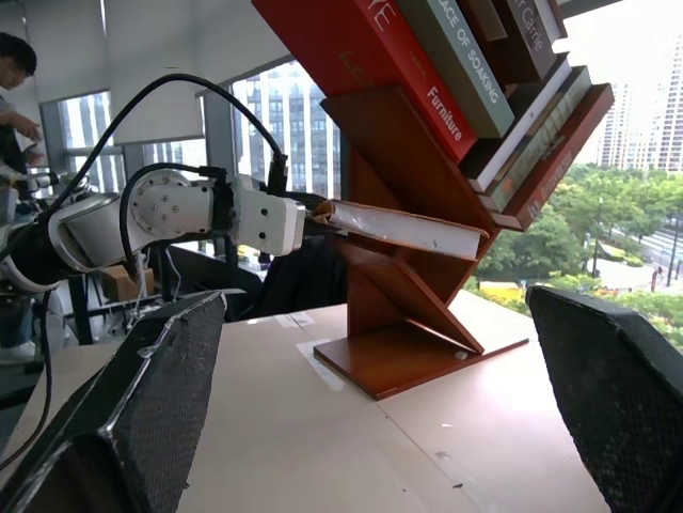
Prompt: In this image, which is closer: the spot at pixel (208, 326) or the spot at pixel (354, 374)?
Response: The spot at pixel (208, 326)

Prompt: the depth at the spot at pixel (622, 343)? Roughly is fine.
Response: 7 cm

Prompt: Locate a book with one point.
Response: (406, 227)

